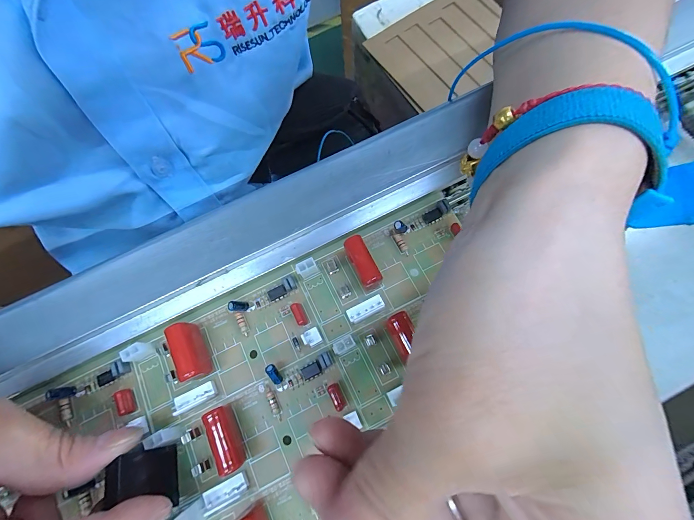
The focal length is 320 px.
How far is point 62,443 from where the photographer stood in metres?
0.120

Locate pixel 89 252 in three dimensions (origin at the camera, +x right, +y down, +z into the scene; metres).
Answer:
(-0.245, -0.007, 0.301)

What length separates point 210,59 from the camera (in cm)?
16.9

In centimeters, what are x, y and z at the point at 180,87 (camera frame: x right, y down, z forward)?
(-9.1, -9.4, 17.3)

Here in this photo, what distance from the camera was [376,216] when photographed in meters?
0.177

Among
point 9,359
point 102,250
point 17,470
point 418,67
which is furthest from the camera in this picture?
point 418,67

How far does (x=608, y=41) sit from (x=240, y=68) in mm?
164

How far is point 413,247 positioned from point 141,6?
0.572 ft

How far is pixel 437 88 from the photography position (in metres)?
0.460

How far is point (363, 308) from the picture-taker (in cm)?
16.5

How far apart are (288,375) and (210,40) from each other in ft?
0.581

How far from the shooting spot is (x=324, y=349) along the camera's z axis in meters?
0.162

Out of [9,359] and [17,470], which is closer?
[17,470]

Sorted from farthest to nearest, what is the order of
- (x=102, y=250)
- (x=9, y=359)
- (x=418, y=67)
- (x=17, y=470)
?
(x=418, y=67) > (x=102, y=250) > (x=9, y=359) > (x=17, y=470)

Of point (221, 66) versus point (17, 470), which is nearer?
point (17, 470)

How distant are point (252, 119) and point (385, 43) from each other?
426mm

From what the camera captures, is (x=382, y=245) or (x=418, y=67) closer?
(x=382, y=245)

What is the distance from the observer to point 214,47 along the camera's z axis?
16.6 cm

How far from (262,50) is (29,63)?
0.098 m

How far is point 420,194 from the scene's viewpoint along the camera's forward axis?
18.2 centimetres

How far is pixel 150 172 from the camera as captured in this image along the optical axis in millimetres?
192

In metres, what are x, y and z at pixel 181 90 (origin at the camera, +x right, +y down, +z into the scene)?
(-0.091, -0.093, 0.174)

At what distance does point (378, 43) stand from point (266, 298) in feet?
1.676
